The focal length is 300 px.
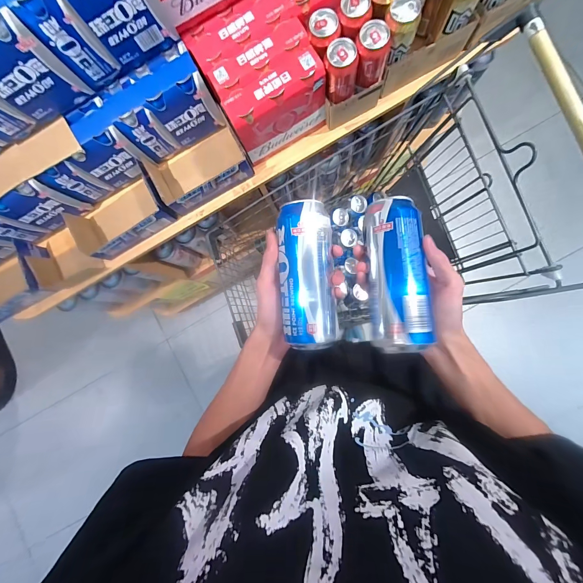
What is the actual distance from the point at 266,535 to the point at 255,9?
788 millimetres

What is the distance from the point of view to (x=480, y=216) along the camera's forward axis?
63.7 centimetres

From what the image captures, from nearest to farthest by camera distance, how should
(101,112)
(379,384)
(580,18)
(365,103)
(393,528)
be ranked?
(393,528)
(379,384)
(101,112)
(365,103)
(580,18)

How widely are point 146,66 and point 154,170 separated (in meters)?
0.210

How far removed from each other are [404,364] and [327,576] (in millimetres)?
391

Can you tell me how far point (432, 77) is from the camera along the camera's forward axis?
0.641 metres

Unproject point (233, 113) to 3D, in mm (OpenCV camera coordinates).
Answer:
(-110, -335, 557)

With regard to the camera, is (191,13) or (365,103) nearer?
(191,13)

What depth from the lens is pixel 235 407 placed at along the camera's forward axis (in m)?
0.377

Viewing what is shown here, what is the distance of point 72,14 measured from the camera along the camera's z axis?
0.449 m

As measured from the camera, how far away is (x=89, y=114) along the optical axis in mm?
582

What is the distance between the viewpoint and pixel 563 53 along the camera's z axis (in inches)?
60.36

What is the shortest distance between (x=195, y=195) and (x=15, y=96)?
1.058 feet

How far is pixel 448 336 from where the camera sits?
0.340 meters

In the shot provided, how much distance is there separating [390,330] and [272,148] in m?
0.532

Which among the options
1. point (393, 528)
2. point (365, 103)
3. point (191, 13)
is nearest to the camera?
point (393, 528)

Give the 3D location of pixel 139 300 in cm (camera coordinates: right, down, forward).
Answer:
(-55.1, 3.1, 107.5)

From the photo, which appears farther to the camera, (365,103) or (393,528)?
(365,103)

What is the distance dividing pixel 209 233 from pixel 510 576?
81.2cm

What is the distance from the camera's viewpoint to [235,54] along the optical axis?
56.0 cm

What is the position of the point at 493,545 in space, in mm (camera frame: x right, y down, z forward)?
(138, 173, 202)

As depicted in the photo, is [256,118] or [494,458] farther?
[256,118]

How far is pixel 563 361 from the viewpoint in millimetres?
1620
